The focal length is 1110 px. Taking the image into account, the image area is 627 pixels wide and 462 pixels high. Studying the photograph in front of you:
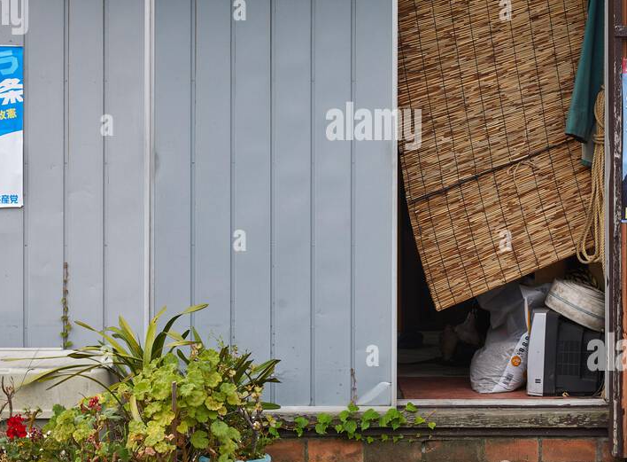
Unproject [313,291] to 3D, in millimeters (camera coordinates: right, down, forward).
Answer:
(5, 401, 7495)

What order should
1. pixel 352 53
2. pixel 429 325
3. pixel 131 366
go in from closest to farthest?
pixel 131 366 → pixel 352 53 → pixel 429 325

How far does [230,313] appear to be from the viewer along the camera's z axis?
7.51 metres

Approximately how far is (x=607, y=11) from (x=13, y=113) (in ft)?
13.1

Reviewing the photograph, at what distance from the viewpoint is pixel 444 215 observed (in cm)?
793

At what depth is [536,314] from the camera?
7863 millimetres

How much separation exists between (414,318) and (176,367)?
17.6 feet

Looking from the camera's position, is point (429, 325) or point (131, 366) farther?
point (429, 325)

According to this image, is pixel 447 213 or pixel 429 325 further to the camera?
pixel 429 325

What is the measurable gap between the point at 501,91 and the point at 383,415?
7.84ft

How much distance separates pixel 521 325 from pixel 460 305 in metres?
2.16

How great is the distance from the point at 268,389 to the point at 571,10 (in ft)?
11.0

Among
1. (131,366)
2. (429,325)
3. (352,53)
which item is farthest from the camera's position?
(429,325)

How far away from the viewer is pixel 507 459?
24.7 ft

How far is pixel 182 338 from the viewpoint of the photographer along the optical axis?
644 cm

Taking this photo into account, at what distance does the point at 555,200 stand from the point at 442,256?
2.94 feet

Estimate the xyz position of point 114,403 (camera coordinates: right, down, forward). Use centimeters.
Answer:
(-97, 84, 557)

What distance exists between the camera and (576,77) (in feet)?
25.0

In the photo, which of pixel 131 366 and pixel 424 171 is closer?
pixel 131 366

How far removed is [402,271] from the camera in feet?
35.0

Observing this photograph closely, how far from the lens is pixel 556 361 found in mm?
7757

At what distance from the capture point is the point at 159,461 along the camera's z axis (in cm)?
541

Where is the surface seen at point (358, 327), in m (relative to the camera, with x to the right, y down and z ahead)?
(0.30, 0.64, 7.50)
